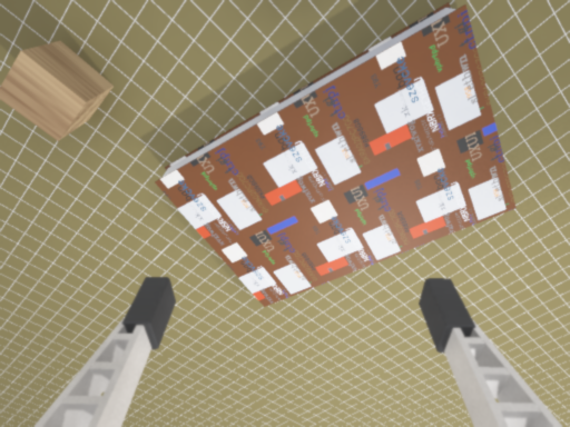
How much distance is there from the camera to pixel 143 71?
19.9cm

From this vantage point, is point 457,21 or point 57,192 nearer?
point 457,21

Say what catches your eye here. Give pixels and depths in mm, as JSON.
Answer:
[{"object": "book", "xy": [352, 164], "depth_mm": 206}, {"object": "block", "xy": [53, 88], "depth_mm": 172}]

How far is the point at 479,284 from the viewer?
28.9 centimetres

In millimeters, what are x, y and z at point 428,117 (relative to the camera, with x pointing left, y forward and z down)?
(-78, 190, -53)

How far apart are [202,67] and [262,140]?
0.054 metres

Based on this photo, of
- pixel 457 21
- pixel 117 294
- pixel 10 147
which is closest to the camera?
pixel 457 21

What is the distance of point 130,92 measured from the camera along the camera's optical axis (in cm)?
20.6

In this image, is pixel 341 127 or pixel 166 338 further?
pixel 166 338

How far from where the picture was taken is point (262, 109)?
0.690 ft

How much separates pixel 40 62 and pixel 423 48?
186mm

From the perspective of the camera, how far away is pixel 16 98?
17.5cm

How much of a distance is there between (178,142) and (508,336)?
337 mm

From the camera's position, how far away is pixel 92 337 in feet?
1.092

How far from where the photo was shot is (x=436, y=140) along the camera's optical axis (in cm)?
19.8

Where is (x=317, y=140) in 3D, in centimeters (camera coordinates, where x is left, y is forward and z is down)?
(-1.9, 19.8, -4.2)

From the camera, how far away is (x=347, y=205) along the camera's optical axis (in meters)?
0.222

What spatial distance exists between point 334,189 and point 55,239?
21.7 cm
